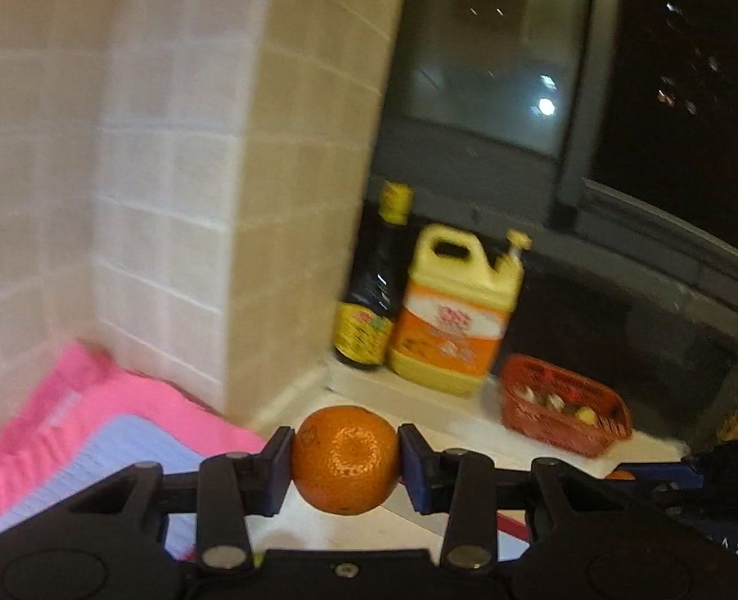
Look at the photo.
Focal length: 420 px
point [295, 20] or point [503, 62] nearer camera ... point [295, 20]
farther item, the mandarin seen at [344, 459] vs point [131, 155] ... point [131, 155]
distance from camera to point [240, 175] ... 0.309 metres
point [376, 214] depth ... 0.567 metres
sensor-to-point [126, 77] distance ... 0.312 metres
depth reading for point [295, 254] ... 0.435 metres
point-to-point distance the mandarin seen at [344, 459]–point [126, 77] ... 0.396 metres
